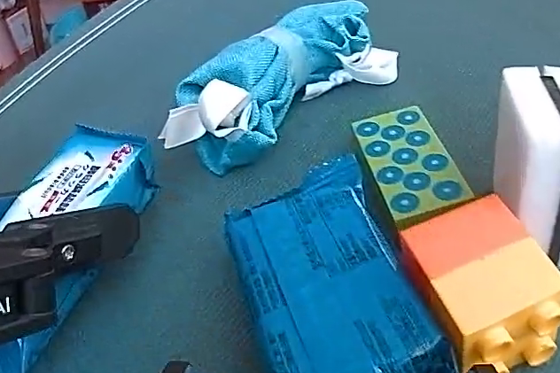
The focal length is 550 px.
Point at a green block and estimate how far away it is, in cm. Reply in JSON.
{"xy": [412, 171], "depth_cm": 19.2}
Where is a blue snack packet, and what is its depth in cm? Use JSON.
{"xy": [358, 355], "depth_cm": 13.8}
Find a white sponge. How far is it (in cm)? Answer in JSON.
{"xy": [559, 143], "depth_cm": 13.5}
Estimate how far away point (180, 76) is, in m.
0.315
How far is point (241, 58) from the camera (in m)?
0.219
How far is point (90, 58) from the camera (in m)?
0.377
